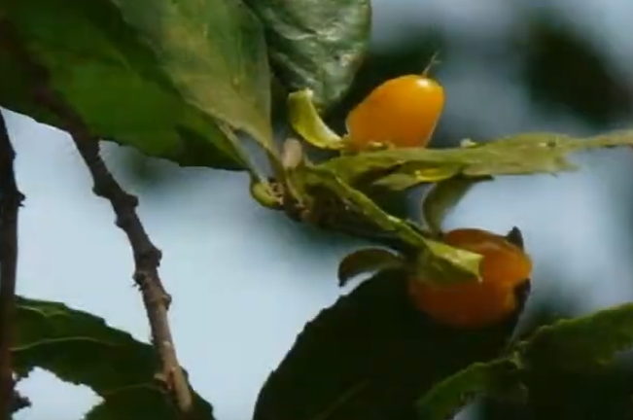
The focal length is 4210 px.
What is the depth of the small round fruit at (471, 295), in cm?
68.3
